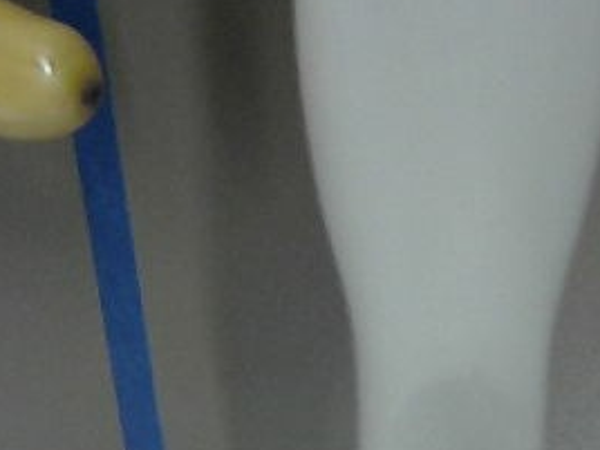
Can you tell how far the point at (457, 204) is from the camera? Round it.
The depth of the point at (457, 204) is 5 in.

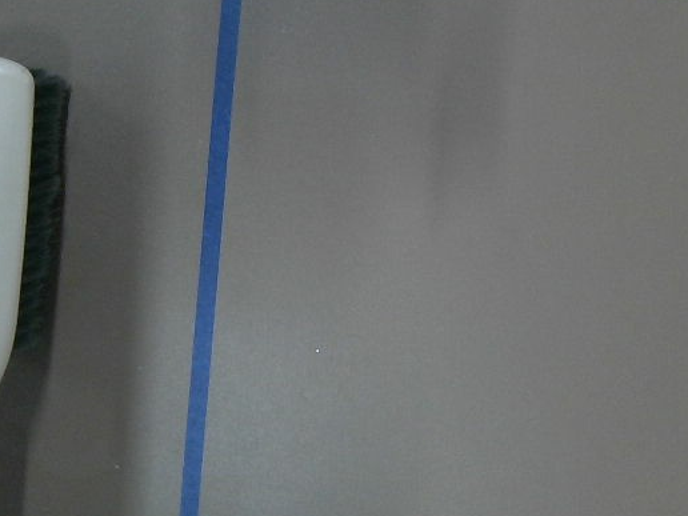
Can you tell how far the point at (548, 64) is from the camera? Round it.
The depth of the point at (548, 64) is 13 in.

